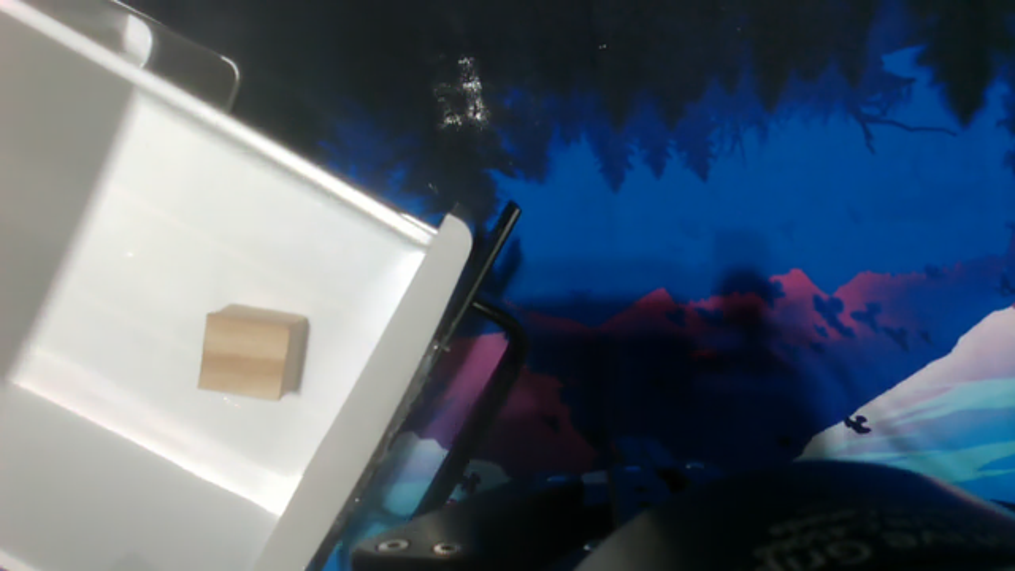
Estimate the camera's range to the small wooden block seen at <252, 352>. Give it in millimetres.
Approximately 272 mm.
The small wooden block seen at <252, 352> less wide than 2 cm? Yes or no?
No.
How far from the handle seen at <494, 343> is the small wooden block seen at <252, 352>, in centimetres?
Approximately 16.0 cm.
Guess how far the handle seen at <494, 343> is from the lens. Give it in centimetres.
Approximately 40.7 cm.
